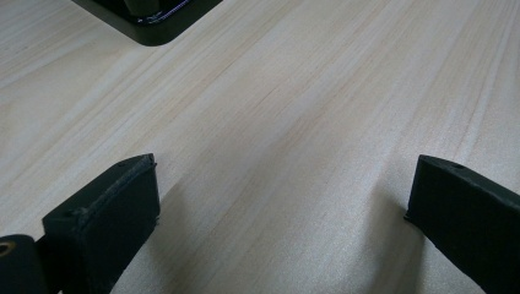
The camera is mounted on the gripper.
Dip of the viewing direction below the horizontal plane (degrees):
64
